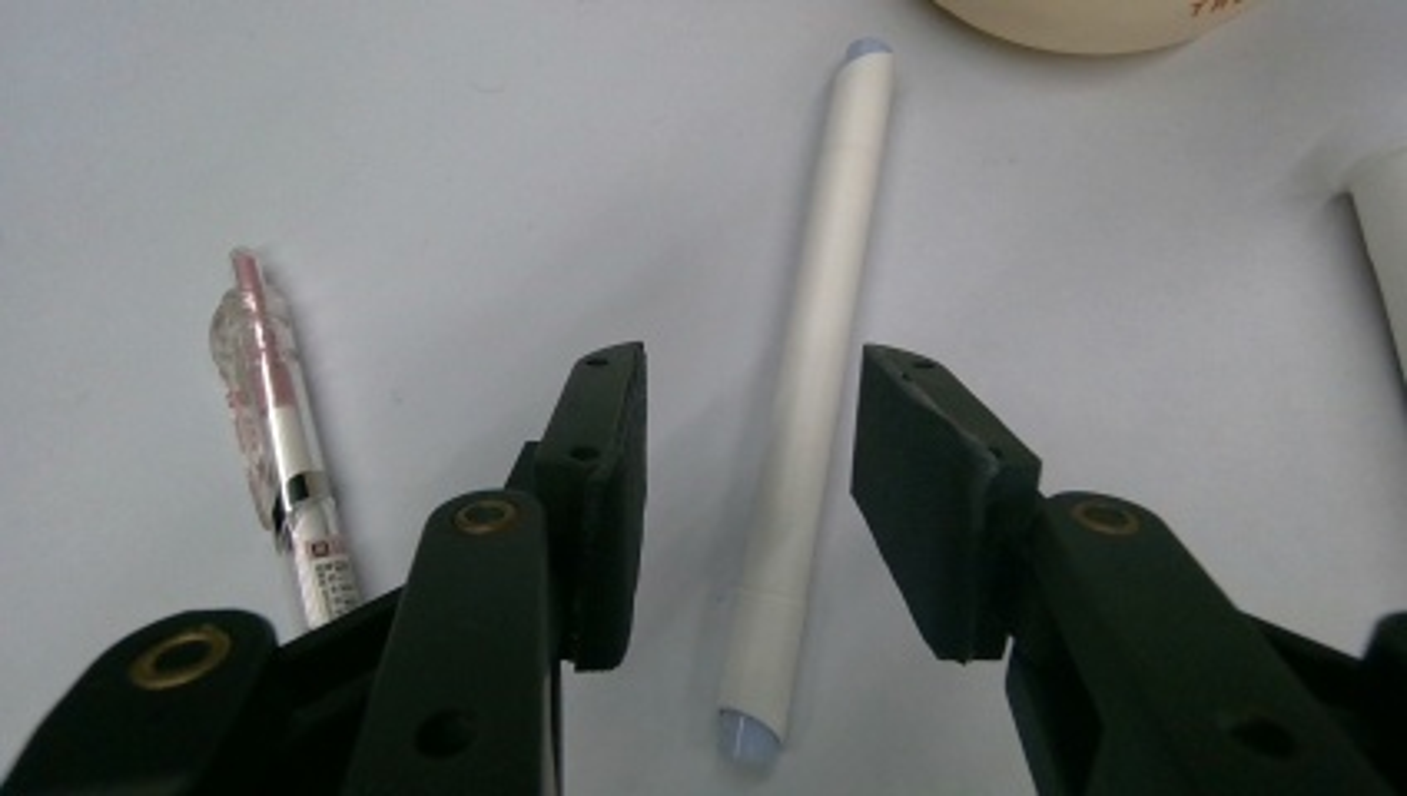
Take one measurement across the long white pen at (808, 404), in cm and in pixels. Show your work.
Real span ≈ 1.3 cm
Edge pixels: (776, 399), (838, 410)
Span in the image = √((838 − 776)² + (410 − 399)²) = 63 px
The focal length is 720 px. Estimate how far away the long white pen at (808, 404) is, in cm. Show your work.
Depth = focal length × real span ÷ span in the image = 720 × 1.3 ÷ 63 = 14.9 cm
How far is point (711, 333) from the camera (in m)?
0.152
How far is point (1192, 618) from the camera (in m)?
0.059
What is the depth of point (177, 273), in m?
0.161
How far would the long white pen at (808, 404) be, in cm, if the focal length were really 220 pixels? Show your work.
Depth = focal length × real span ÷ span in the image = 220 × 1.3 ÷ 63 = 4.5 cm
